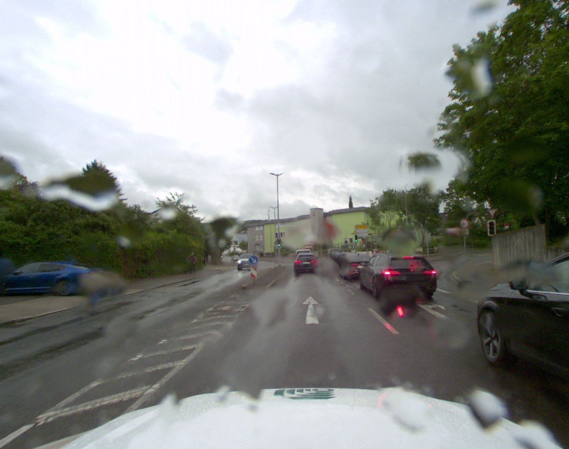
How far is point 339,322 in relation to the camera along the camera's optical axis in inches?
298

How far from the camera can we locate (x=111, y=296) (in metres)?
15.3

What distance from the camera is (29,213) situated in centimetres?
1857

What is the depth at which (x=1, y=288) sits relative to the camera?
1506 centimetres

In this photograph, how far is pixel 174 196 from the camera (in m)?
58.4

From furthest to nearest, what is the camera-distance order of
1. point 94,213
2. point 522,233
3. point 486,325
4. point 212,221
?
point 212,221
point 94,213
point 522,233
point 486,325

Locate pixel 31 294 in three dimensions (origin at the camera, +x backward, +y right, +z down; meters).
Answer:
(-15.63, -10.54, 2.94)

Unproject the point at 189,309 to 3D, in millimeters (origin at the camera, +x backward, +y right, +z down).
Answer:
(-10358, -2683, 2379)

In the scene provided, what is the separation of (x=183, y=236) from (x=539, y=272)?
31.6 meters

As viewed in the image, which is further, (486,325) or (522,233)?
(522,233)

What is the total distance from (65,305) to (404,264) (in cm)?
1135

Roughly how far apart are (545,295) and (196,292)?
13.1 meters

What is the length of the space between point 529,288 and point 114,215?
21004mm

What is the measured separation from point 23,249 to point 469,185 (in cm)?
2376

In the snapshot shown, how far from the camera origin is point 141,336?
6.89 m

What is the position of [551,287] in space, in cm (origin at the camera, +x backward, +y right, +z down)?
(-391, 297, 69)

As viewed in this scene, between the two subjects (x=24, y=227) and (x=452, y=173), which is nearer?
(x=24, y=227)

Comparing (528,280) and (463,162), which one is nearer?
(528,280)

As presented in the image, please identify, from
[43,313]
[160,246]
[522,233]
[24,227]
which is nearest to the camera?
[43,313]

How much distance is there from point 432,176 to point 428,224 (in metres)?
9.54

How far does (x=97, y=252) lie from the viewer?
60.9 ft

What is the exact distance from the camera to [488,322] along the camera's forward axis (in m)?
4.75

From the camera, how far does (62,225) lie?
701 inches
